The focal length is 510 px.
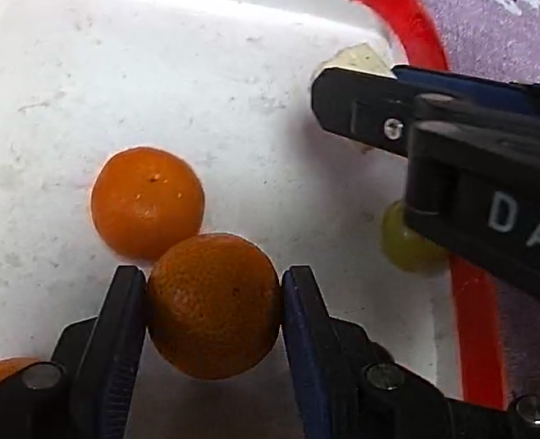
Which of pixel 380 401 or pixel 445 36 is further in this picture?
pixel 445 36

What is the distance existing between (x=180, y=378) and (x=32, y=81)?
12.3cm

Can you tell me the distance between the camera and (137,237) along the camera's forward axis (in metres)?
0.139

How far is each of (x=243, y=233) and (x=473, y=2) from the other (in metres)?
0.216

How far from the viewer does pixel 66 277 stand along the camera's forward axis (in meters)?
0.148

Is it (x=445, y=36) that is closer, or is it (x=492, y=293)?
(x=492, y=293)

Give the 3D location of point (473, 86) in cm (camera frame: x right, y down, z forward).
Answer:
(6.1, -3.7, 13.8)

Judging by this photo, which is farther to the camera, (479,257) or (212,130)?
(212,130)

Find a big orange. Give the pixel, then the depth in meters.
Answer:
[213, 305], 0.112 meters

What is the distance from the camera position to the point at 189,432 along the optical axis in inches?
5.44

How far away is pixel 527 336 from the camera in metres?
0.180

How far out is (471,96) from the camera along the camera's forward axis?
137 millimetres

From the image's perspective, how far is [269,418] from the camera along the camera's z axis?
14.6 cm

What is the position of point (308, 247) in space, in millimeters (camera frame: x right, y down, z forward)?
(13, 10, 174)

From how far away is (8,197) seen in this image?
15.3cm

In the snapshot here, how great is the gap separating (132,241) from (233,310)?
4.3 centimetres

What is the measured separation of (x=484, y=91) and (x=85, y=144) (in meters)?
0.133

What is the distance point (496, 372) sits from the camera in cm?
14.3

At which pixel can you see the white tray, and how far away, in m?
(107, 74), 0.183 m
